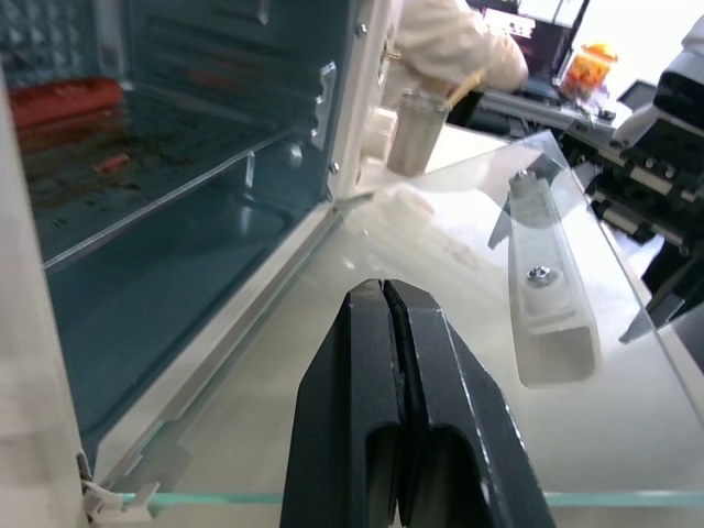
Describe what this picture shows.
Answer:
A black gripper is above the lowered glass door of a small oven that has a red item inside, with a cluttered work area in the background.
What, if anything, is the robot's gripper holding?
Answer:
nothing
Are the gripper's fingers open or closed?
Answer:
The gripper is closed.
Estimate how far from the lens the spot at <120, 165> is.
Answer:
29.6 cm
